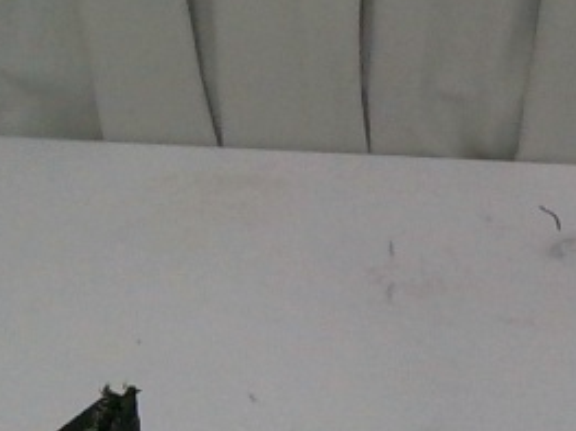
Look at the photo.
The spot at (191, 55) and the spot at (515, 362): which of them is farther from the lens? spot at (191, 55)
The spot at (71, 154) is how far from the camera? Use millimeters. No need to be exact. 719
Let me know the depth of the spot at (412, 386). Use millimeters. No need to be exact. 467
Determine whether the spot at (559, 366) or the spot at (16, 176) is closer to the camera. spot at (559, 366)
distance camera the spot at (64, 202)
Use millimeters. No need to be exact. 653
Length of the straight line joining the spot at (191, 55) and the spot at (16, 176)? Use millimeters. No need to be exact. 162
